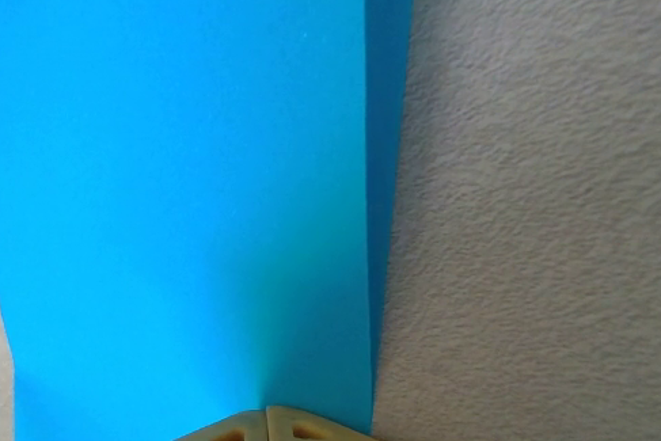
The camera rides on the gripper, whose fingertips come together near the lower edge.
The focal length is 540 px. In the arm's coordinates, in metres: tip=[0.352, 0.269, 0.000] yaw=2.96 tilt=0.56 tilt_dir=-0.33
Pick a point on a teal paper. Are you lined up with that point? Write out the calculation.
Teal paper: pixel (154, 79)
Where the gripper would land: (276, 432)
Error right in the image ≈ -0.019 m
Error up in the image ≈ 0.059 m
Image right, in the arm's axes = (cos(yaw), sin(yaw)) = (cos(2.96), sin(2.96)) = (-0.984, 0.181)
Image up, in the arm's axes = (-sin(yaw), cos(yaw)) = (-0.181, -0.984)
Move = error right × image right + error up × image up = -0.019 × (-0.984, 0.181) + 0.059 × (-0.181, -0.984) = (0.008, -0.061) m
Target = tip + move = (0.352, 0.269) + (0.008, -0.061) = (0.360, 0.208) m
Length of the move = √(0.008² + (-0.061)²) = 0.062 m
Lined up (within 0.02 m)? 0.062 ≥ 0.02, so no
